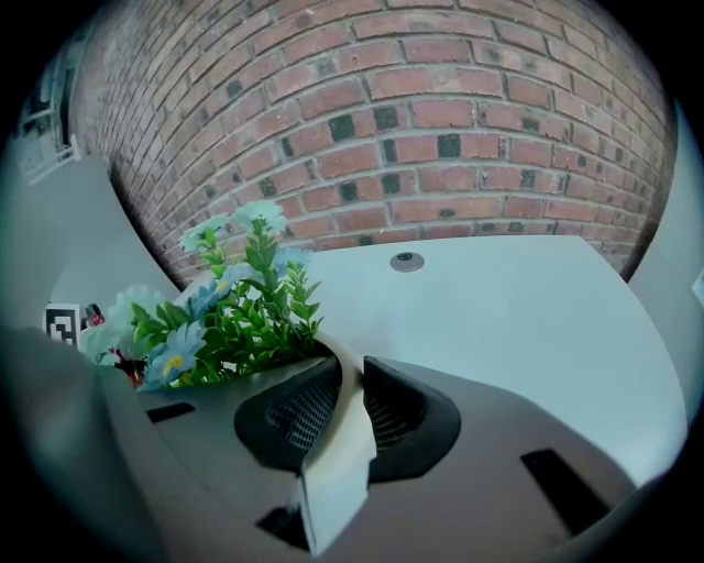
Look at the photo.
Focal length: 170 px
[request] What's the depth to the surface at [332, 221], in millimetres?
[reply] approx. 356 millimetres
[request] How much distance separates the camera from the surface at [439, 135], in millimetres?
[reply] approx. 207 millimetres
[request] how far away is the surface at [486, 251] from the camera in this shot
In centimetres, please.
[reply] approx. 25.5 centimetres
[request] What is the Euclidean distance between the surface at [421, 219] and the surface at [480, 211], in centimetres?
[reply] approx. 12.5 centimetres
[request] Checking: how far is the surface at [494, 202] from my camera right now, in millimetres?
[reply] approx. 255 millimetres
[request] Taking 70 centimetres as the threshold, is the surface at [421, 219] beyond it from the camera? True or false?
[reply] false
